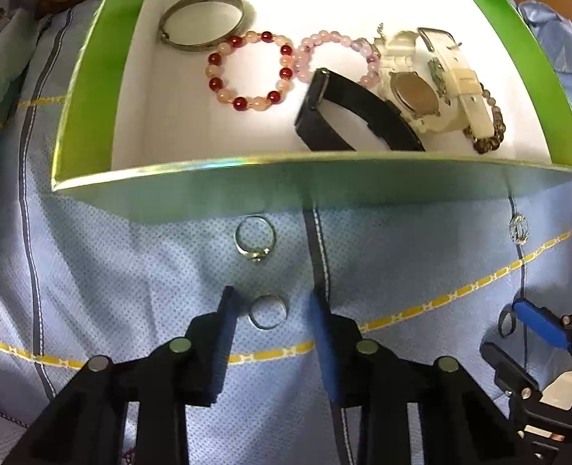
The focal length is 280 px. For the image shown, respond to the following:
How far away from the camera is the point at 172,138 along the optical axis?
129 millimetres

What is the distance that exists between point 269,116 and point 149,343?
132mm

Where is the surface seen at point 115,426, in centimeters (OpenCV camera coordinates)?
(-4.7, 5.5, 5.2)

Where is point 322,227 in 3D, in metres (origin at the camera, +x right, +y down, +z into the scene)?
(0.018, -0.003, 0.136)

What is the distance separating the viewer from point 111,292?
115 mm

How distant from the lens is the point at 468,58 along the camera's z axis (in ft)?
0.546

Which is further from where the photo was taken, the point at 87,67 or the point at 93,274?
the point at 93,274

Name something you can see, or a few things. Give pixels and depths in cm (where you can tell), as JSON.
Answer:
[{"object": "stone-set ring", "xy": [255, 241]}, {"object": "pink bead bracelet", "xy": [337, 51]}, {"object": "white watch", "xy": [419, 88], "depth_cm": 13.8}, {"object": "black band", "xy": [355, 117]}, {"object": "red bead bracelet", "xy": [249, 72]}, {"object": "metal bangle", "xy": [202, 22]}]

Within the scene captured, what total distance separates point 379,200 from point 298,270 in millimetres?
52

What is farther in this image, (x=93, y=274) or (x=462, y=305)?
(x=462, y=305)

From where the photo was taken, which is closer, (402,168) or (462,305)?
(402,168)

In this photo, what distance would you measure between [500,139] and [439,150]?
74 millimetres

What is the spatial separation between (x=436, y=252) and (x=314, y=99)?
108 mm

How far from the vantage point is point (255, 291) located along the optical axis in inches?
5.04

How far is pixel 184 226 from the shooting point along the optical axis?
127 mm

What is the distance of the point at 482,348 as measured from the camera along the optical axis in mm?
140

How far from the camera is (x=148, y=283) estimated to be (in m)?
0.120

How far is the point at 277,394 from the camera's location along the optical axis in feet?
0.396
